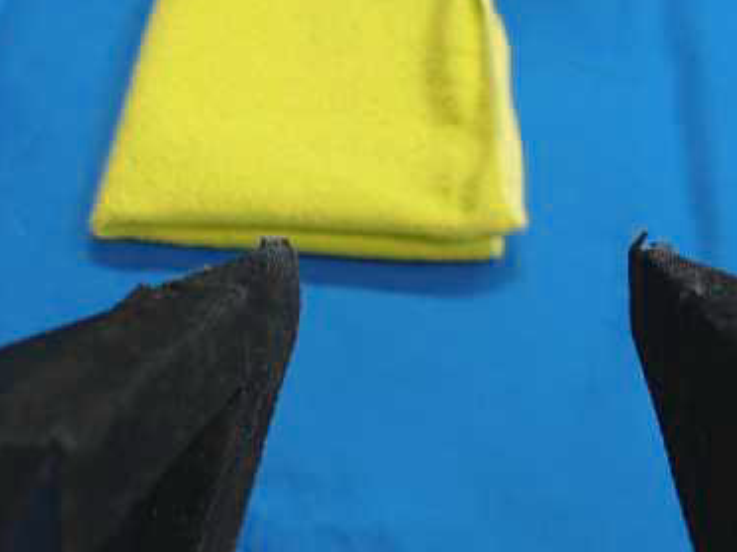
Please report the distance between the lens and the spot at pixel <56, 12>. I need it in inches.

20.3

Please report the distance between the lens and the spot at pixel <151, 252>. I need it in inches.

17.3

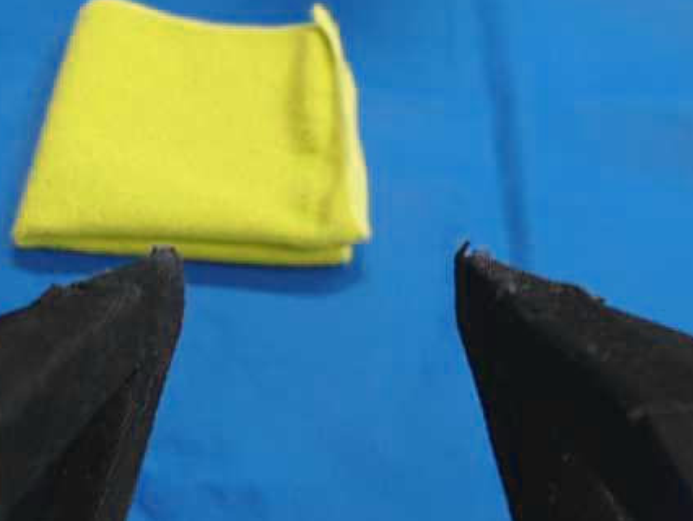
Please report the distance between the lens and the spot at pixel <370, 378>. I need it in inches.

16.1

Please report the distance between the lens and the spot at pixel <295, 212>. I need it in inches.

17.2

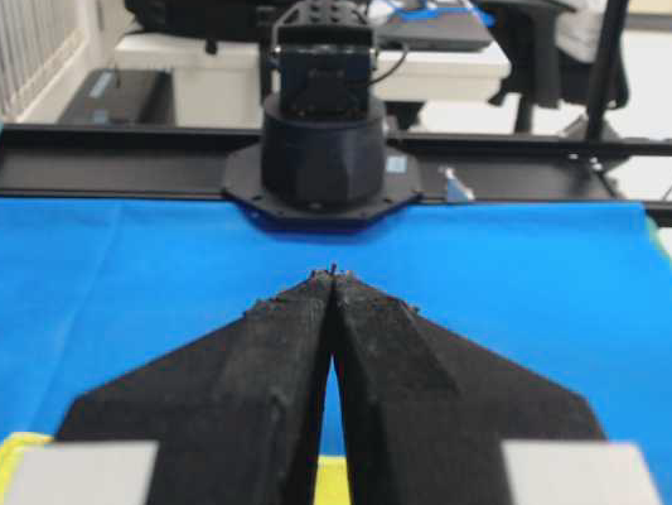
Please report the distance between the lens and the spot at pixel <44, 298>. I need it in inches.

20.8

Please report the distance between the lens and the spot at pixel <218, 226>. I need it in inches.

23.9

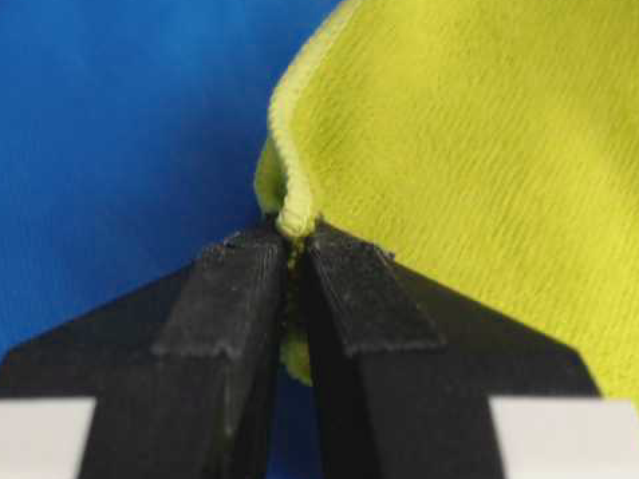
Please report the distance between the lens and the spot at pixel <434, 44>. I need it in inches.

7.3

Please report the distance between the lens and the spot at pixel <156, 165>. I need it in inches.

7.5

